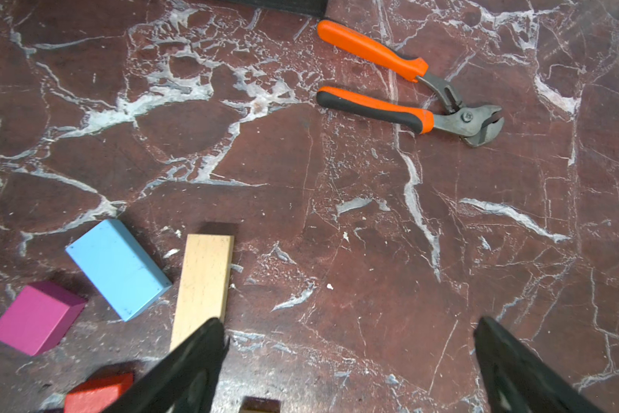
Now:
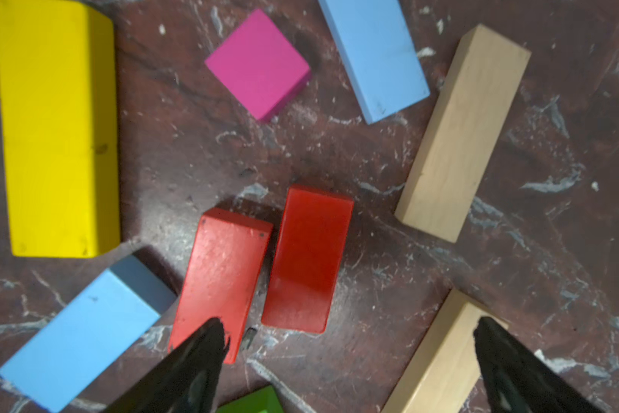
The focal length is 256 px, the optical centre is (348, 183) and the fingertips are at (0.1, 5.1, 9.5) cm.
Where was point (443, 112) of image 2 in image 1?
[178, 294]
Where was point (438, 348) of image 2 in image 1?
out of view
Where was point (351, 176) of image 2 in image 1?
[132, 356]
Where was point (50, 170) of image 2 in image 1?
out of view
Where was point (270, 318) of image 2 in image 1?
out of view
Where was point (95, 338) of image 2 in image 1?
out of view
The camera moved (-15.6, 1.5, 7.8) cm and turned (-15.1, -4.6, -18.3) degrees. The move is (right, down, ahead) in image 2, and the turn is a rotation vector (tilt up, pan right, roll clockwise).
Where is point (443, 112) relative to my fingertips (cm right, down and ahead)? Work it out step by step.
Same point in image 1: (178, 294)
Lens distortion: small
Without the rotation = (178, 294) rotated by (15.1, 4.6, 18.3) degrees = (200, 169)
Parallax in x = 200 − 443 = -243 px
Pixels from centre = 200 − 348 = -148 px
Depth = (focal length × move right − pixels from centre × move ahead) / parallax = (256 × (-15.6) − (-148) × 7.8) / (-243) = (-3993.6 − (-1154.4)) / (-243) = -2839.2 / (-243) = 11.7 cm
Right of the camera ≈ 4.3 cm
Down from the camera ≈ -3.0 cm
From the fingertips = (right, down, depth) − fingertips = (4.3, -3.0, 11.7) − (0.1, 5.1, 9.5) = (4.2, -8.1, 2.2) cm
Would closing now pinch that exact spot? no
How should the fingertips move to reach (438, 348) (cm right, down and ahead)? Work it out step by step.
Same point in image 1: out of view, so can't triangulate
Depth by eye ≈ 13.1 cm
Right of the camera ≈ 4.6 cm
Down from the camera ≈ 7.9 cm
From the fingertips = (right, down, depth) − fingertips = (4.6, 7.9, 13.1) − (0.1, 5.1, 9.5) = (4.5, 2.8, 3.6) cm
Would closing now pinch that exact spot? no
